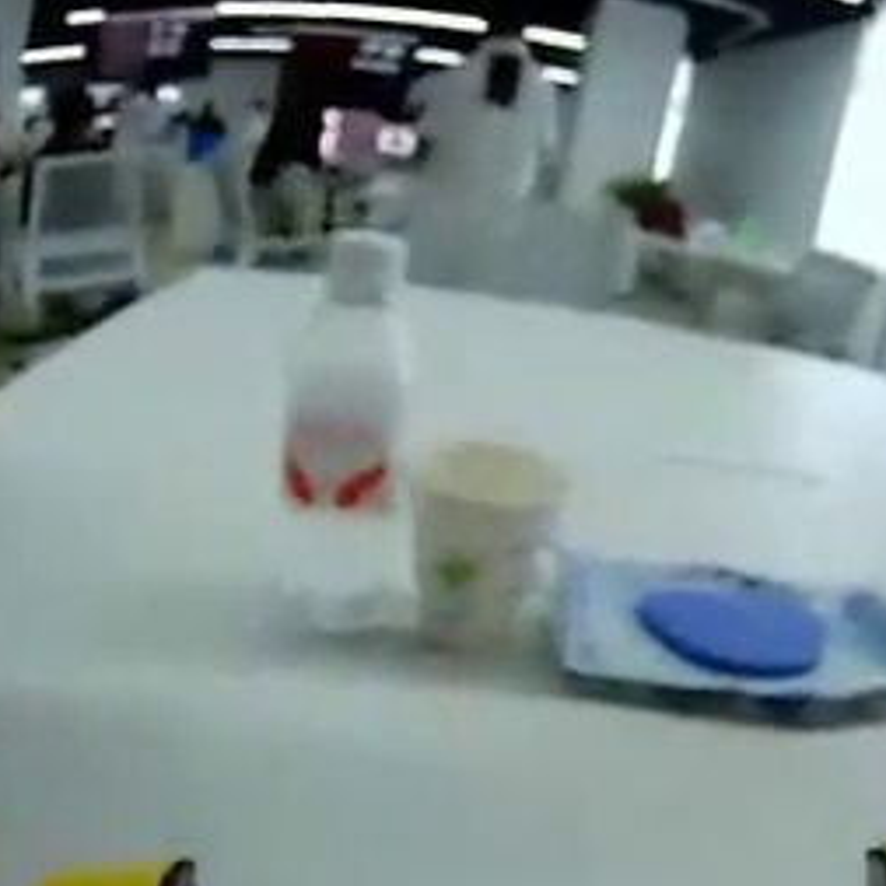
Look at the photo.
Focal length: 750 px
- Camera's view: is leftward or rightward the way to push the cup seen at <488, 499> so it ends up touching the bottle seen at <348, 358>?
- Leftward
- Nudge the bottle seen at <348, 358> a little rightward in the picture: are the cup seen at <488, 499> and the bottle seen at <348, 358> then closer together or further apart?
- Closer together
